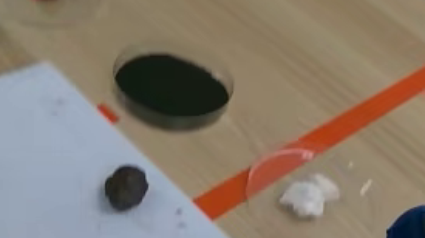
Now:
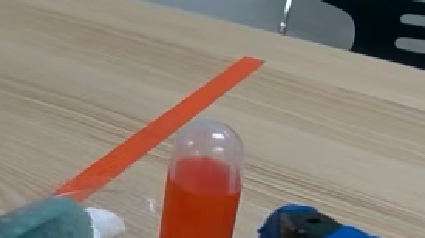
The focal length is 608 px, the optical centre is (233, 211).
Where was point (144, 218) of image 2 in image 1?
[353, 193]
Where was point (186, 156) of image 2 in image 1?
moved
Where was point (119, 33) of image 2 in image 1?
out of view
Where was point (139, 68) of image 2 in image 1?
[360, 39]
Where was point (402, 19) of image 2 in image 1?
out of view
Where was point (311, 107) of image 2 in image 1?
out of view
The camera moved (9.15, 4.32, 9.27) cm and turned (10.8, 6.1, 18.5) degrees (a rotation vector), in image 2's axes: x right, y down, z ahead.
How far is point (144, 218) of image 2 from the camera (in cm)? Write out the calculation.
Same point in image 1: (353, 193)
Lens distortion: small
Without the rotation = (353, 193) rotated by (-10.8, -6.1, -18.5) degrees = (295, 279)
Parallax in x = 295 - 144 = 151 px
Pixels from centre = 295 - 233 = 62 px
Depth = (focal length · move right - pixels from centre · move ahead) / parallax = (608 · 9.15 - 62 · 9.27) / 151 = (5563.2 - 574.74) / 151 = 4988.46 / 151 = 33.0 cm
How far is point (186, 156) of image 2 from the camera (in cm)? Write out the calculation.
Same point in image 1: it moved, so can't triangulate
Estimated depth ≈ 9.6 cm
